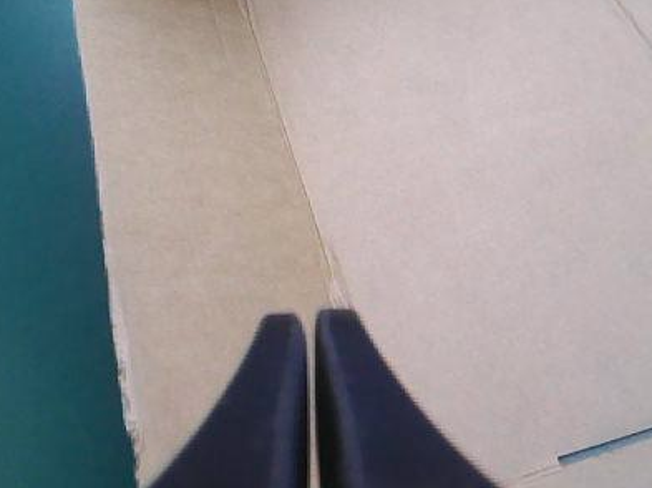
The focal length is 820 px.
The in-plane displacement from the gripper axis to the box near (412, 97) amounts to 53 mm to the right and 38 mm down.
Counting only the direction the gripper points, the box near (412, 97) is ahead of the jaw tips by 267 mm.
